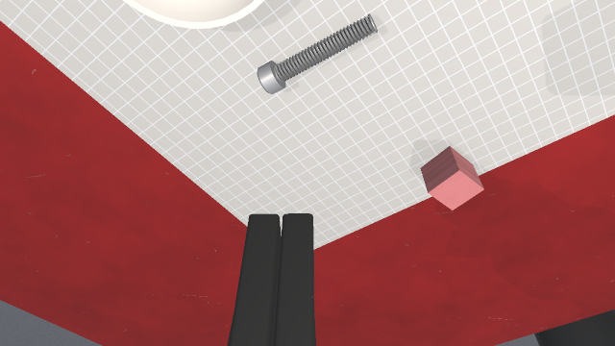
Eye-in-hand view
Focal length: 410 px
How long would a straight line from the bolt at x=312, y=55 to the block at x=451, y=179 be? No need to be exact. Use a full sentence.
The actual distance between the bolt at x=312, y=55 and the block at x=451, y=179 is close to 4 inches.
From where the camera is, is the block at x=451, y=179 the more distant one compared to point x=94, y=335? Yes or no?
no
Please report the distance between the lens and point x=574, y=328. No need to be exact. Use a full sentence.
From the viewpoint of this photo, point x=574, y=328 is 17 inches away.
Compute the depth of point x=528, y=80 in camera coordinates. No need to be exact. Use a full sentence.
Point x=528, y=80 lies at roughly 9 inches from the camera.
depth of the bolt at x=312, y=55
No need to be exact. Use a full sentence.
The camera is separated from the bolt at x=312, y=55 by 8 inches.
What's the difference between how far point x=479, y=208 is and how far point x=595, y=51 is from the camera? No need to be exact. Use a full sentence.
From the viewpoint, point x=479, y=208 is farther than point x=595, y=51 by approximately 3 inches.
